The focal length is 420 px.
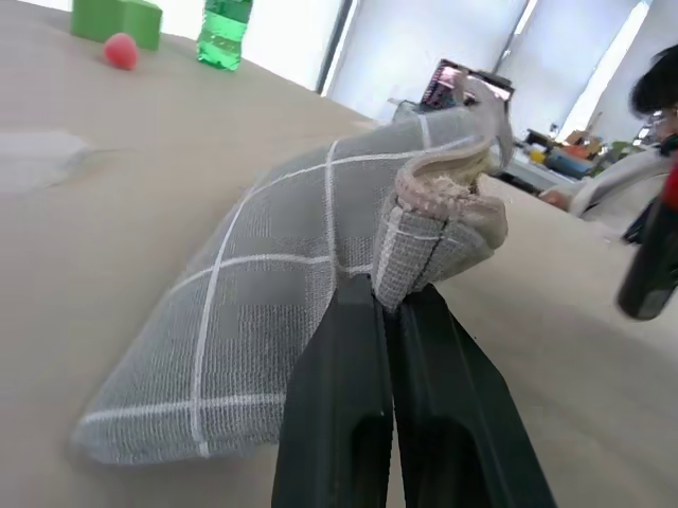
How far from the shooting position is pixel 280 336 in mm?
105

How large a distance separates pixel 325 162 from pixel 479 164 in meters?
0.08

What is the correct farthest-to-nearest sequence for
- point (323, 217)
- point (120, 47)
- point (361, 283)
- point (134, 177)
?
point (120, 47) → point (134, 177) → point (323, 217) → point (361, 283)

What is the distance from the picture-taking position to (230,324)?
109 millimetres

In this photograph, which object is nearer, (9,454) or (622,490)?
(9,454)

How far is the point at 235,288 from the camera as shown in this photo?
12.0 centimetres

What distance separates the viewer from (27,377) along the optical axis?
0.11m

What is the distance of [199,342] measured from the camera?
0.11 metres

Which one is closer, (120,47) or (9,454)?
(9,454)

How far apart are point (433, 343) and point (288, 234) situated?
0.267 feet

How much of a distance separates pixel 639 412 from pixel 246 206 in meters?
0.21

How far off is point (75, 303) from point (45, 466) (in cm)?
6.0

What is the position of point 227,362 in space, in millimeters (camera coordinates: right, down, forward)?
(-27, 26, 100)

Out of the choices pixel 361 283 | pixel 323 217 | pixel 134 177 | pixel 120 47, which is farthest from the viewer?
pixel 120 47

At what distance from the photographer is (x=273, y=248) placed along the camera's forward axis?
0.13m

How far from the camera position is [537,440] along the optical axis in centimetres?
16.0

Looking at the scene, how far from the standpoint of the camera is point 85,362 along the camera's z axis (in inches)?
4.74

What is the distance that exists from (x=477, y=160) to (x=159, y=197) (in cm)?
18.2

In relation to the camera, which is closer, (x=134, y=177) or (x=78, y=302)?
(x=78, y=302)

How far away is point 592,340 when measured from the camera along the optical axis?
10.02 inches

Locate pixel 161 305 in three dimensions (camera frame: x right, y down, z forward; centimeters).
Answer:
(-5.5, 1.5, 12.8)

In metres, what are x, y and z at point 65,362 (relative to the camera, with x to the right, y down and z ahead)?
(-0.079, 0.030, 0.118)

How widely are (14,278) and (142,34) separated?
0.54m
